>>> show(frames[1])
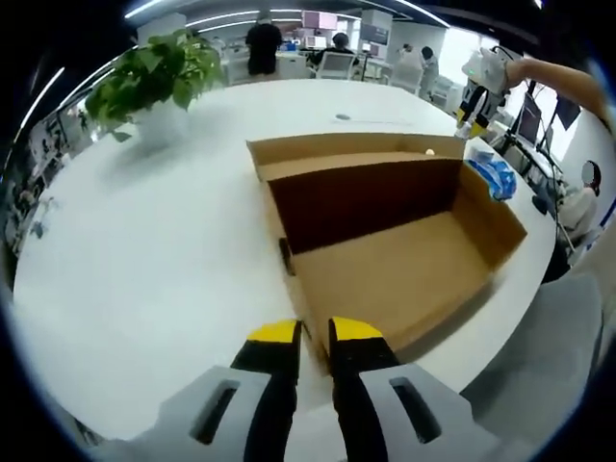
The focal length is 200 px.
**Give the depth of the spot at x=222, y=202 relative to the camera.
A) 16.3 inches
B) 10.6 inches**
B

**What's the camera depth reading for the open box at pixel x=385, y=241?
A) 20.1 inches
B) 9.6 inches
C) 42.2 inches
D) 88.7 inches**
B

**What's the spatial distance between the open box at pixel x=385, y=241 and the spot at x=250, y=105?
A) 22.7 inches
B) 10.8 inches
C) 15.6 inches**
A

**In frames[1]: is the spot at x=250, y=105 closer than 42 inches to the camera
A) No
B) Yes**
B

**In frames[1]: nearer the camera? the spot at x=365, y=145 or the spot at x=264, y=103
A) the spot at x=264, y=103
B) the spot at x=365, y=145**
B

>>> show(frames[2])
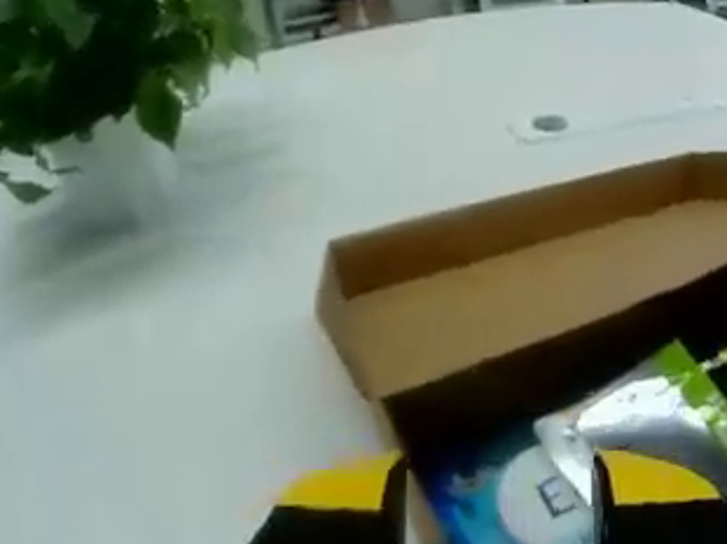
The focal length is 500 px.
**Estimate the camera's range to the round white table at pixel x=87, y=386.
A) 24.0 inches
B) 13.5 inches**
B

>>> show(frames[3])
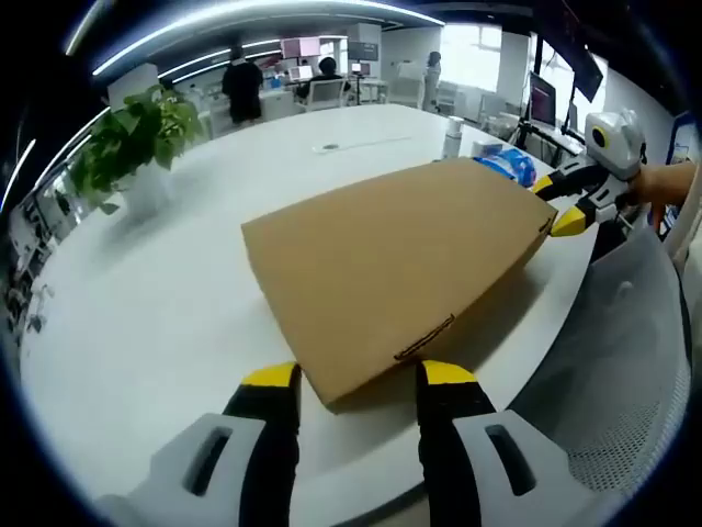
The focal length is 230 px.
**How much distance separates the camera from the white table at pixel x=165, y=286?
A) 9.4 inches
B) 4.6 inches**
A

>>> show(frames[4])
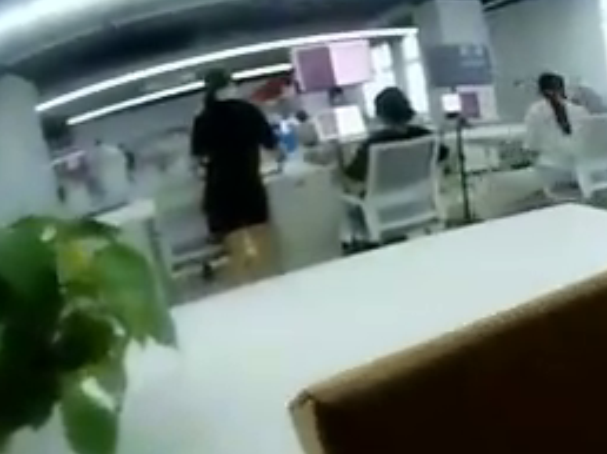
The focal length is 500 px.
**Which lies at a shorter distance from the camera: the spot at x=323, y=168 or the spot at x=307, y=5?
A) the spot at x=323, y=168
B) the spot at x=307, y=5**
A

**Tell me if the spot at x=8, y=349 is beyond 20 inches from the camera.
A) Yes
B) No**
B

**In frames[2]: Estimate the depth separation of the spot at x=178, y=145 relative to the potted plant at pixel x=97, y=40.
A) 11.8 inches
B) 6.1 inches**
A

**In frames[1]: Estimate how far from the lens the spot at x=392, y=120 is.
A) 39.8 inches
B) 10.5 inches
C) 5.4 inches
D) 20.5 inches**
D

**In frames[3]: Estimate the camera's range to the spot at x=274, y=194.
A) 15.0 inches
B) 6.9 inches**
A

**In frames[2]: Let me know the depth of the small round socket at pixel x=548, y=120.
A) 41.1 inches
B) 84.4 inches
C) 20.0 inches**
C

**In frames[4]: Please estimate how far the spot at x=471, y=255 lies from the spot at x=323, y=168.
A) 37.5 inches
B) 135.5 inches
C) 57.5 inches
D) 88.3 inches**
D

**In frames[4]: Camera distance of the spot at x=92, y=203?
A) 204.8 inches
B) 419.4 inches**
A

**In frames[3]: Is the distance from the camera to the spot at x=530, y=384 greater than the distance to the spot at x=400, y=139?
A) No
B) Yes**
A

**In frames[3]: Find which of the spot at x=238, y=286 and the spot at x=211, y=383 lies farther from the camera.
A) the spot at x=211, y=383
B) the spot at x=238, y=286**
B

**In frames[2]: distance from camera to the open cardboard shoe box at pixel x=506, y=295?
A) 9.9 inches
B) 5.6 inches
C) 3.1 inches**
A

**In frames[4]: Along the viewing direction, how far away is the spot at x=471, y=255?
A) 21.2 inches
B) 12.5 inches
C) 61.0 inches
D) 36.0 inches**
D

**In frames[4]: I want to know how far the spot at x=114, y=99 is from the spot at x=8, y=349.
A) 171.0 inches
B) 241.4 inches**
B

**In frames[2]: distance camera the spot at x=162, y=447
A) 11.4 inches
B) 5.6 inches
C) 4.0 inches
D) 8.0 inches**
A

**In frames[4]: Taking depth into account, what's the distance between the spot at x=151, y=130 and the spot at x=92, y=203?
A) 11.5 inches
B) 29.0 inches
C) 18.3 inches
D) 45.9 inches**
D

